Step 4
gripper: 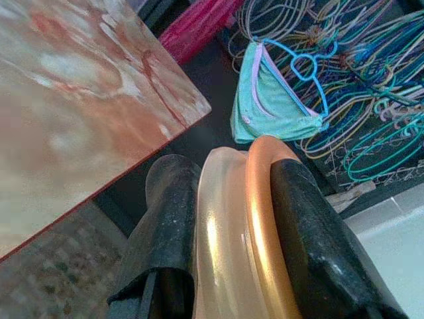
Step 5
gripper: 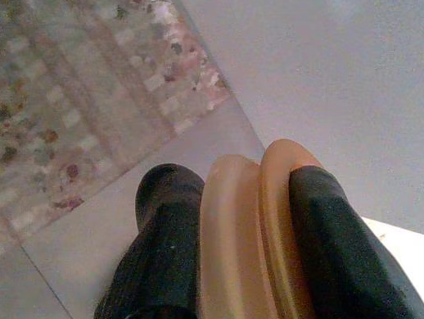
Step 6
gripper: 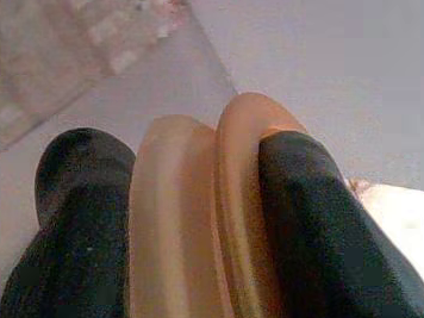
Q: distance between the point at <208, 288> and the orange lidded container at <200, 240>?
0.3 in
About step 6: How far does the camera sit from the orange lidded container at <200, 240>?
2.7 in
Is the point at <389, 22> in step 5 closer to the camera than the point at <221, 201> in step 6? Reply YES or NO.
NO
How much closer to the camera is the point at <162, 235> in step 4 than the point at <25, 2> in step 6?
22.3 in
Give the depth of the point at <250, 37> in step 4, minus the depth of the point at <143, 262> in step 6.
23.6 in
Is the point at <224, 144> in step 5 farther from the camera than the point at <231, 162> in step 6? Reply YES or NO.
YES
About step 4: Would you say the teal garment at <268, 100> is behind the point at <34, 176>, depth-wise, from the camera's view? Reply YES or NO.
YES
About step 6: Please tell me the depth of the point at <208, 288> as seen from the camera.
2.5 in
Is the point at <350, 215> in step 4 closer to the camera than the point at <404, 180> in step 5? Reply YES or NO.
NO
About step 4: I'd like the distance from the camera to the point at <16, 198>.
6.0 in
